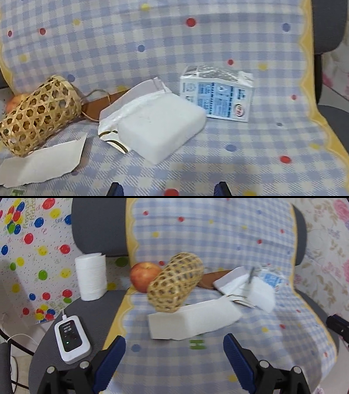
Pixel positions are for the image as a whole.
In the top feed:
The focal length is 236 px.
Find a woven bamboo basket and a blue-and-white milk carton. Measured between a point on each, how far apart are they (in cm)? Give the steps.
Woven bamboo basket: pixel (40, 114), depth ≈ 31.5 cm
Blue-and-white milk carton: pixel (217, 93), depth ≈ 33.4 cm
Offset in the image plane ≈ 26.4 cm
Depth offset = 33.4 - 31.5 = 1.9 cm
Straight-line distance = √(offset in the image plane² + depth offset²) = √(26.4² + 1.9²) = 26.5 cm
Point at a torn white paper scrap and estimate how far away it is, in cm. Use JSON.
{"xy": [40, 166], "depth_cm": 29.1}
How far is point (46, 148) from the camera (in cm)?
32.6
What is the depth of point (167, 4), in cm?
32.2
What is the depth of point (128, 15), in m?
0.329
